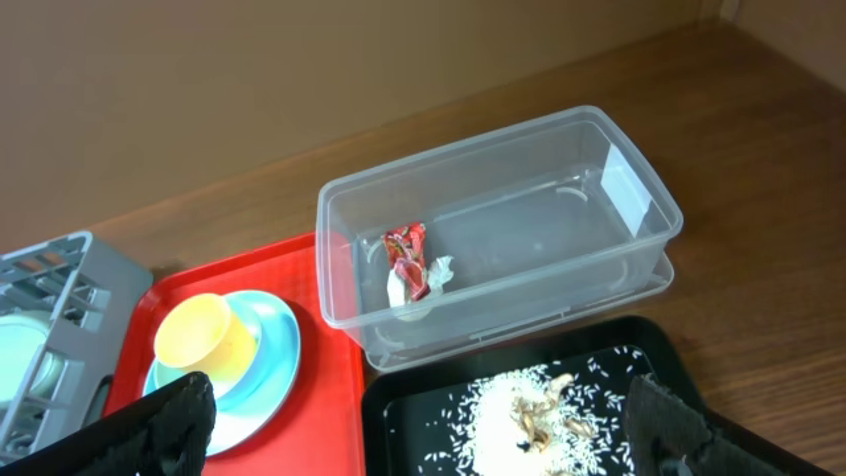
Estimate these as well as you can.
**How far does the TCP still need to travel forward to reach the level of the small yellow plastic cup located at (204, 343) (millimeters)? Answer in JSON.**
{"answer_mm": 247}

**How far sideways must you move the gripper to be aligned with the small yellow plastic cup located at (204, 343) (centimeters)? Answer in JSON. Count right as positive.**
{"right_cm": -20.2}

